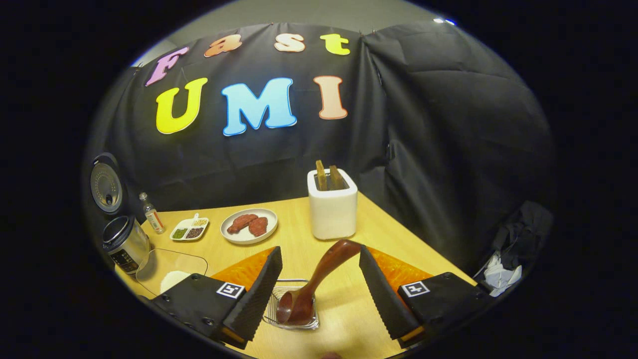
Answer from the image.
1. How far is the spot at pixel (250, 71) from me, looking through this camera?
57.6 cm.
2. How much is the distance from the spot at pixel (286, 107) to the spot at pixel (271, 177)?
40.7 cm.
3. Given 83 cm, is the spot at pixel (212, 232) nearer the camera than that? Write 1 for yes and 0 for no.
1
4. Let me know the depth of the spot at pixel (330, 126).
79.0 cm.
